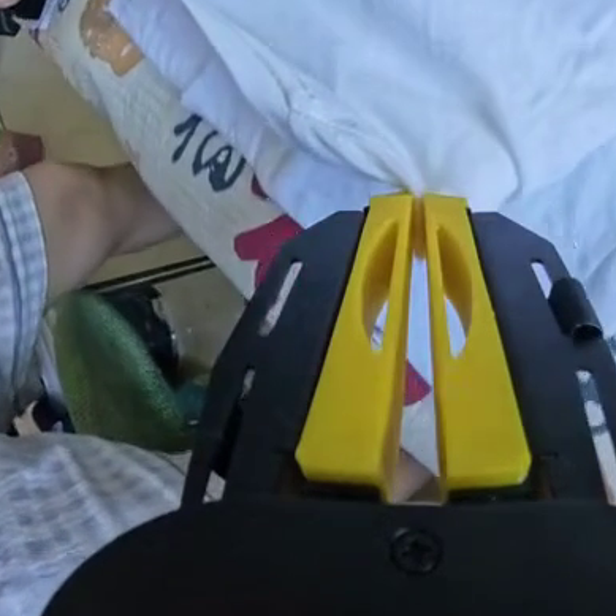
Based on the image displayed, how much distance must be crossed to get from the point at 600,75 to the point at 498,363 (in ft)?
0.549

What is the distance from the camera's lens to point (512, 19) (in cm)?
16.3

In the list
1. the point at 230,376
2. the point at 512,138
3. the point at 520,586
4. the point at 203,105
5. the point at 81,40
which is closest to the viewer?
the point at 520,586

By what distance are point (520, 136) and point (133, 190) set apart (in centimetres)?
53.8

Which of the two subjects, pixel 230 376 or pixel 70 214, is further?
pixel 70 214

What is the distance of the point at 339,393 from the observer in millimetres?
75

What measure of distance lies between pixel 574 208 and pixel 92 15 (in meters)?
0.527

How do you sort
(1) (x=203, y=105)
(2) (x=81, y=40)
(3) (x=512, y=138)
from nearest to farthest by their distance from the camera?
1. (3) (x=512, y=138)
2. (1) (x=203, y=105)
3. (2) (x=81, y=40)

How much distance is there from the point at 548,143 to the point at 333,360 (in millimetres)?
157

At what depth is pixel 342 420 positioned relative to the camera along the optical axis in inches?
2.80

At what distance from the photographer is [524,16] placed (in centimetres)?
16.1

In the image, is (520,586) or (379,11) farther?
(379,11)

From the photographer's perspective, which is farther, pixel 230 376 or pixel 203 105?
pixel 203 105

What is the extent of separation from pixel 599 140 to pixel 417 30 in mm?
104

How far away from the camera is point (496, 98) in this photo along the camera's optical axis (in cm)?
17.2

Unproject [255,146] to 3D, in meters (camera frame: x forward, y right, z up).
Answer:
(0.283, -0.037, 0.104)

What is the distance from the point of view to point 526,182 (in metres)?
0.176

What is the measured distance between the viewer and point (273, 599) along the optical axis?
1.96 inches

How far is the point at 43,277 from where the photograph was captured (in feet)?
1.533

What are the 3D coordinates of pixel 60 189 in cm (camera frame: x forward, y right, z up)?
(49.4, -30.3, 12.4)

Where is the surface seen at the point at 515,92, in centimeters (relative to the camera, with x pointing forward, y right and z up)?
(16.9, 9.1, 9.5)

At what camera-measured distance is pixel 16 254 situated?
0.436m
